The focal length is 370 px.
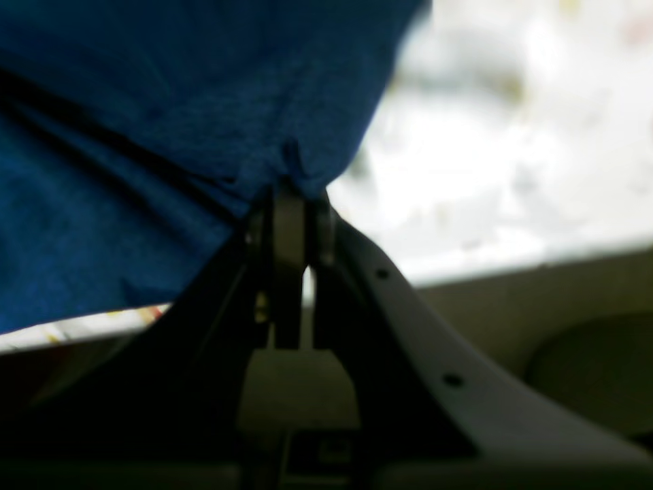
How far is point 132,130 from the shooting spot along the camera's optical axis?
0.451 ft

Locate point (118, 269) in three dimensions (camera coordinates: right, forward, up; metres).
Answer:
(-0.099, 0.169, -0.012)

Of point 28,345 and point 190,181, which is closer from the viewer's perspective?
point 190,181

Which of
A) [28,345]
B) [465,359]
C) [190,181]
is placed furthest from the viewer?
[28,345]

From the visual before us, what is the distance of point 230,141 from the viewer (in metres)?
0.133

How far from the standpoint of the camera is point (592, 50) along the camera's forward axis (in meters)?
0.119

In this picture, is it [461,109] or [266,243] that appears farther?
[461,109]

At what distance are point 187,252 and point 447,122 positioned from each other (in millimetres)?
115

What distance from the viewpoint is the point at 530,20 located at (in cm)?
11.6

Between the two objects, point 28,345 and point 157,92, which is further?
point 28,345

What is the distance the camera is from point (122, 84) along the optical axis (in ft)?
0.421

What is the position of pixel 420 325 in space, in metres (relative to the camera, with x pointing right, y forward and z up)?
(0.017, 0.069, -0.015)

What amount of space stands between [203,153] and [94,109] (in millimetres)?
46

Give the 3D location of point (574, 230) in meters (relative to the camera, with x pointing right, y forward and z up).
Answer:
(0.096, 0.152, 0.006)

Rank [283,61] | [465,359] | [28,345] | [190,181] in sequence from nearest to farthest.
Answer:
[465,359], [283,61], [190,181], [28,345]

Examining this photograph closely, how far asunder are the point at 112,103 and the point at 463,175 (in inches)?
5.30

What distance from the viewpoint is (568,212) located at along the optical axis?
14.9 cm

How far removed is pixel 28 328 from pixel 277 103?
210 mm

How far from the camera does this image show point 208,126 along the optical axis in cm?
13.2

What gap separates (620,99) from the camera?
0.412 feet

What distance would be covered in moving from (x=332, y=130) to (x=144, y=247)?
0.099 meters

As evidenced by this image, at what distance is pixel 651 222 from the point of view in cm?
14.7

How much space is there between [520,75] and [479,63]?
0.045 ft
